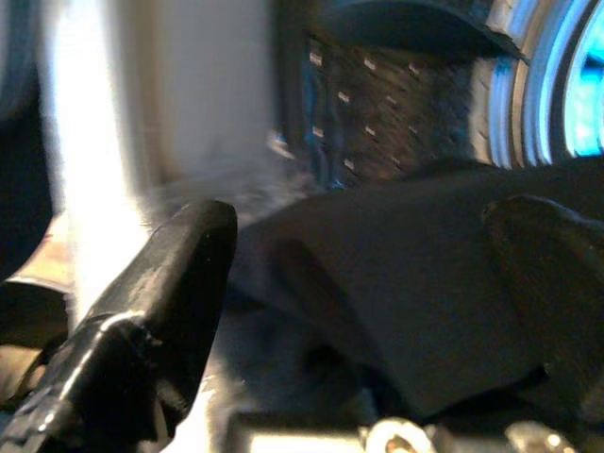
Prompt: Estimate depth: the dark garment located at (406, 282). Tell me briefly.
Response: Maybe 3.9 inches.

Prompt: Determine the distance from the spot at (239, 42) to the dark garment located at (406, 282). Tell me briefly.
Response: 5.8 inches

Prompt: Which is more close to camera, the spot at (568, 58) or the spot at (239, 42)? Tell me briefly.
Response: The spot at (239, 42) is nearer.

Prompt: Looking at this photo, what's the depth of the spot at (187, 297)? Tell me briefly.
Response: It's about 2.5 inches away.

Prompt: Give the depth of the spot at (493, 324) relative to the camera. Tell me briefly.
Response: 3.7 inches.

Prompt: Please report the distance between the lens and the spot at (447, 312). Tell me briefly.
Response: The depth is 3.8 inches.

Prompt: Check which of the spot at (175, 73) and the spot at (486, 265) is farther from the camera. Tell me briefly.
Response: I think the spot at (175, 73).

Prompt: Let me check the distance from the spot at (187, 297) to the spot at (447, 312). Tell me briefly.
Response: My estimate is 2.6 inches.

